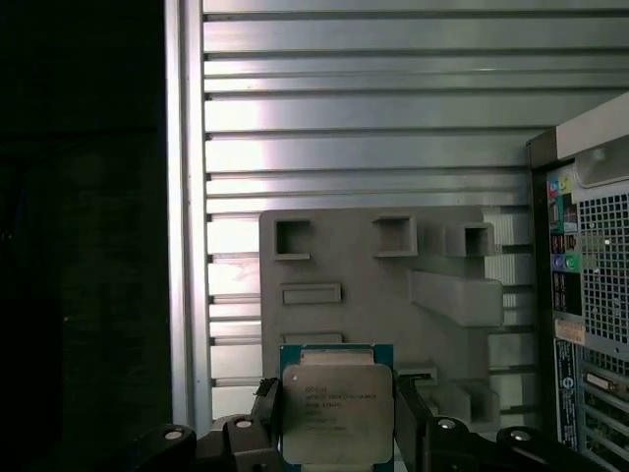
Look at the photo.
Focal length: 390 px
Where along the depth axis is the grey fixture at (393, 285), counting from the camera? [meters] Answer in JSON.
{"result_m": 0.375}

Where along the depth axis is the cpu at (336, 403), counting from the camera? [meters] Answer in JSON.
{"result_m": 0.148}

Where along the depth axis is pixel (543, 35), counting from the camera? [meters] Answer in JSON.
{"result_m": 0.389}

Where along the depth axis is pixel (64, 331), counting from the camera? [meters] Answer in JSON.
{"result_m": 1.195}

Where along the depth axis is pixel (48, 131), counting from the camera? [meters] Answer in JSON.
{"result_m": 1.204}

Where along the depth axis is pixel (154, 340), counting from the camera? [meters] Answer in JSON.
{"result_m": 1.192}

